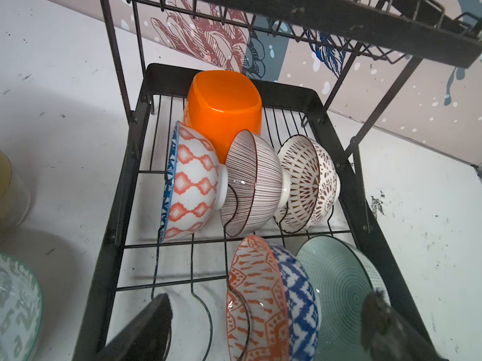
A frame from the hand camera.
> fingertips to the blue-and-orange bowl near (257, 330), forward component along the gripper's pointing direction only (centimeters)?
7.7 centimeters
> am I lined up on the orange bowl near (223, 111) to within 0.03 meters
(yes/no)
no
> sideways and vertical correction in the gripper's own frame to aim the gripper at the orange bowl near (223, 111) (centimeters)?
left by 4.9 centimeters, up by 2.3 centimeters
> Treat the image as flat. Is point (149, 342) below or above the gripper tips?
below
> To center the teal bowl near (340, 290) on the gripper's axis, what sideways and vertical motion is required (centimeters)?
right by 7.0 centimeters, down by 10.5 centimeters
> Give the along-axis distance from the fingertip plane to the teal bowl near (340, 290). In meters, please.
0.087 meters
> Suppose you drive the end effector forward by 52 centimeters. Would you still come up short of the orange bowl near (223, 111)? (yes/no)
no
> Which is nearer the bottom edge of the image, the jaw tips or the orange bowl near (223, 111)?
the jaw tips
